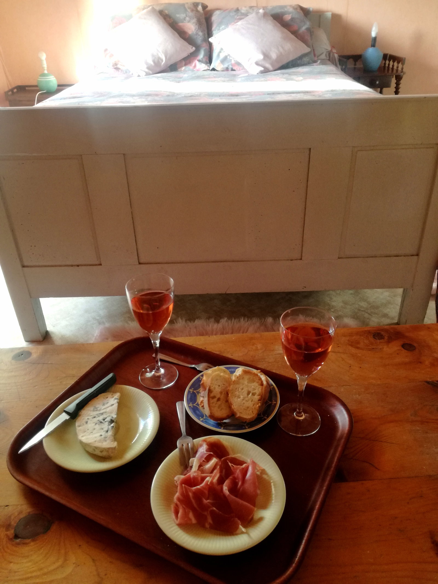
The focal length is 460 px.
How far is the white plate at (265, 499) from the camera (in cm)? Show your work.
Edges: (150, 495), (285, 495)
Actual size ≈ 17.9 cm
Apparent size = 285 − 150 = 135 px
Distance = focal length × actual size ÷ apparent size = 460 × 17.9 ÷ 135 = 61.0 cm
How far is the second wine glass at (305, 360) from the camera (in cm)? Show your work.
Edges: (309, 306), (303, 436)
Actual size ≈ 19.6 cm
Apparent size = √((309 − 303)² + (436 − 306)²) = 130 px
Distance = focal length × actual size ÷ apparent size = 460 × 19.6 ÷ 130 = 69.4 cm
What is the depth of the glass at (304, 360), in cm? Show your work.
Edges: (308, 306), (304, 435)
Actual size ≈ 19.5 cm
Apparent size = √((308 − 304)² + (435 − 306)²) = 129 px
Distance = focal length × actual size ÷ apparent size = 460 × 19.5 ÷ 129 = 69.5 cm
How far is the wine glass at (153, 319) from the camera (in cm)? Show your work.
Edges: (149, 273), (155, 389)
Actual size ≈ 20.0 cm
Apparent size = √((155 − 149)² + (389 − 273)²) = 116 px
Distance = focal length × actual size ÷ apparent size = 460 × 20.0 ÷ 116 = 79.3 cm
